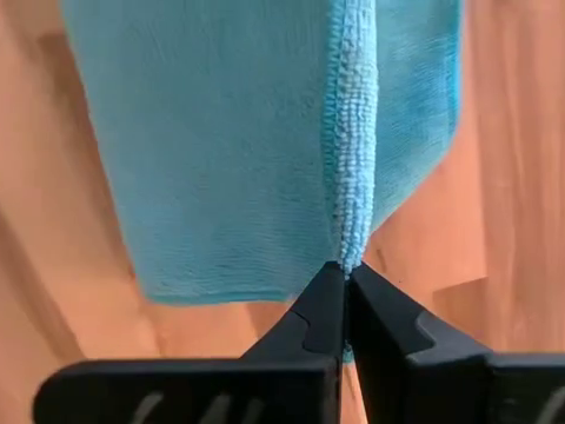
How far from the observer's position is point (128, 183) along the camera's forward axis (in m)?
0.166

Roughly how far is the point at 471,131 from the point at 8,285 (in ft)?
0.757

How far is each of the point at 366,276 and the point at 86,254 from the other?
14.5 centimetres

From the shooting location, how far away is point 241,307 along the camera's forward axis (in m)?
0.199

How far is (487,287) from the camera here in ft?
0.674

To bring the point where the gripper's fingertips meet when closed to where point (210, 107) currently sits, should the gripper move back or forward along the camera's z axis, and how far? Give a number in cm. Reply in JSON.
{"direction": "forward", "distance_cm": 4.5}

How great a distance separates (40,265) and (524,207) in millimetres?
241

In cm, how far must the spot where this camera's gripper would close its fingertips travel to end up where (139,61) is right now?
11.3

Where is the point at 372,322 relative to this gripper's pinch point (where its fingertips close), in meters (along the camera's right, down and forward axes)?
(0.000, 0.003, -0.033)

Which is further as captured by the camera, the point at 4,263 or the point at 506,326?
the point at 506,326

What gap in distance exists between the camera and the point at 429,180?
0.184 metres

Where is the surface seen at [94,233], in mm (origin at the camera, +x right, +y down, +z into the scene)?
(-86, 10, 181)

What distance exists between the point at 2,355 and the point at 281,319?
0.640ft

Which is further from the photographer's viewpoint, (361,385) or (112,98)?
(112,98)

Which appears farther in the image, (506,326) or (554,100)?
(506,326)

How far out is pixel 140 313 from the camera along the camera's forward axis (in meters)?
0.196

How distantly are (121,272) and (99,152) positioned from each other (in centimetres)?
5.8

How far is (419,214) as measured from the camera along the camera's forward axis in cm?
18.9

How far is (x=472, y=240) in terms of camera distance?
7.70 inches

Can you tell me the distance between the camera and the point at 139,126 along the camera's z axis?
15.8 centimetres

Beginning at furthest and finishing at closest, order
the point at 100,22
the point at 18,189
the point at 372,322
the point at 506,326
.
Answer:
the point at 506,326 → the point at 18,189 → the point at 100,22 → the point at 372,322

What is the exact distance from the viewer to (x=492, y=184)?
0.186 m

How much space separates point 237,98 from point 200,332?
4.78 inches

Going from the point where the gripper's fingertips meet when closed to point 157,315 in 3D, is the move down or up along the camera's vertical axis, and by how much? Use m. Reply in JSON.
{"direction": "down", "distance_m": 0.033}

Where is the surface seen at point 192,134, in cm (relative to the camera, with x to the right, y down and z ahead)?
(-3.6, -3.1, 15.7)

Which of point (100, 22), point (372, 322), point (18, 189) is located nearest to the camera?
point (372, 322)

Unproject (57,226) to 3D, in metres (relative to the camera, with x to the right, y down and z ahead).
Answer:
(-0.102, 0.007, 0.179)
